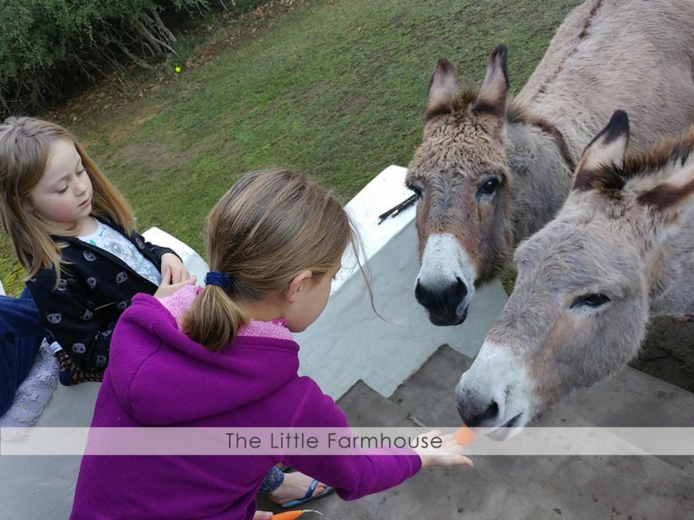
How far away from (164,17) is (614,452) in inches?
543

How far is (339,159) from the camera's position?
6402 mm

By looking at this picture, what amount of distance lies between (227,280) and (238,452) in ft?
1.76

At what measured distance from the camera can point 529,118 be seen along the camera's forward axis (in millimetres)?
3617

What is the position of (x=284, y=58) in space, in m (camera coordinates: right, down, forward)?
(-1.19, -3.84, 9.77)

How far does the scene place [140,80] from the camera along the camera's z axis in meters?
11.7

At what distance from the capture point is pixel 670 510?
223 cm

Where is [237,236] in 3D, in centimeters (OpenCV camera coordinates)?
(-35, -7, 163)

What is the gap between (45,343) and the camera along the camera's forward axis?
8.25 feet

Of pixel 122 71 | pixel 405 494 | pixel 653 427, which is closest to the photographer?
pixel 405 494

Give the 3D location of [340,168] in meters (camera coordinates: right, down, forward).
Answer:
(-0.08, -1.11, 6.23)

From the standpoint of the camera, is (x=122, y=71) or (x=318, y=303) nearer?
(x=318, y=303)

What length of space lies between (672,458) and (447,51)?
6304 millimetres

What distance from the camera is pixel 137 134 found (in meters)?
9.48

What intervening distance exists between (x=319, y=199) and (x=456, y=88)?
239cm

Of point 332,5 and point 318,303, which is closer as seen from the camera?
point 318,303

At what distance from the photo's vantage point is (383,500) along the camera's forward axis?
2.50m

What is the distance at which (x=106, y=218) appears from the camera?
8.33ft

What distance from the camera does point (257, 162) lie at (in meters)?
7.05

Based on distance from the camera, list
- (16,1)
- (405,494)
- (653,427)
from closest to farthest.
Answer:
1. (405,494)
2. (653,427)
3. (16,1)

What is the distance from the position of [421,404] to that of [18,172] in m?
2.64

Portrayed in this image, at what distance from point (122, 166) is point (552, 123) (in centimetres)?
714

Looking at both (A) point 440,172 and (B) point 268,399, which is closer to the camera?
(B) point 268,399
